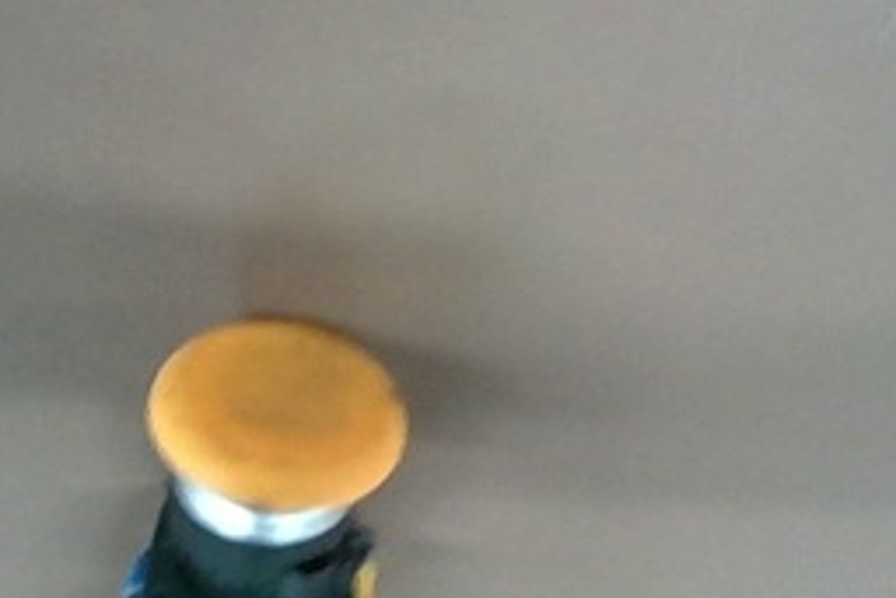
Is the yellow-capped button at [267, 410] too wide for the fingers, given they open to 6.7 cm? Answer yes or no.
no

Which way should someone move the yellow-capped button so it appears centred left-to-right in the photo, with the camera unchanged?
right

